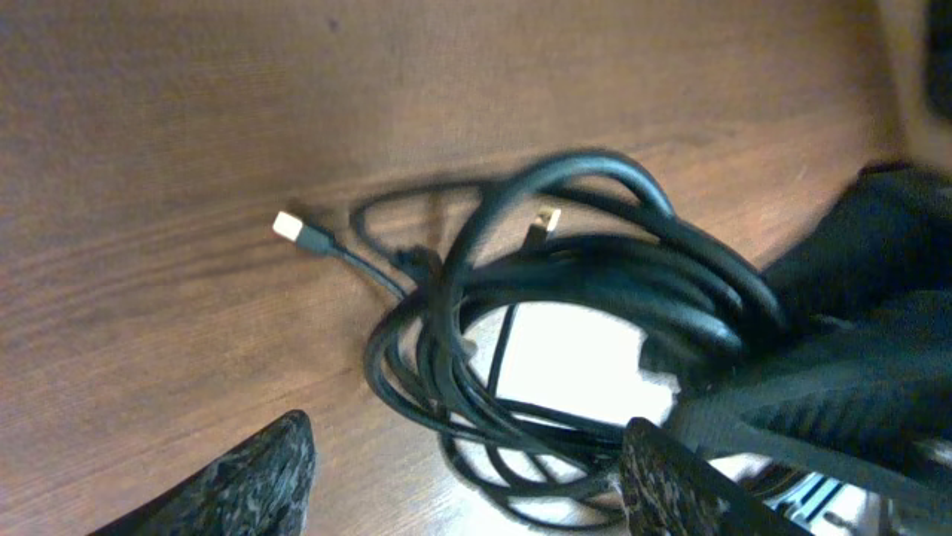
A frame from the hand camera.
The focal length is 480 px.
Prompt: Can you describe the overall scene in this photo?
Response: A looped bundle of cable lies tangled on a wooden surface, with connector ends sticking out of it. Large dark, blurry shapes fill the right side, and a bright white patch shows behind the loops. Two dark, textured gripper fingers reach in from the bottom edge.

Prompt: Distance from the jaw tips to the point at pixel (290, 228) along the approach axis (mm)? Answer in a sentence.
Response: Depth-wise, along the approach, the point at pixel (290, 228) lies in front of the fingers by 176mm.

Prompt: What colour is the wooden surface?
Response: Brown

Prompt: pointing line of jaws within 50mm of the point at pixel (290, 228)
True or false?
Response: false

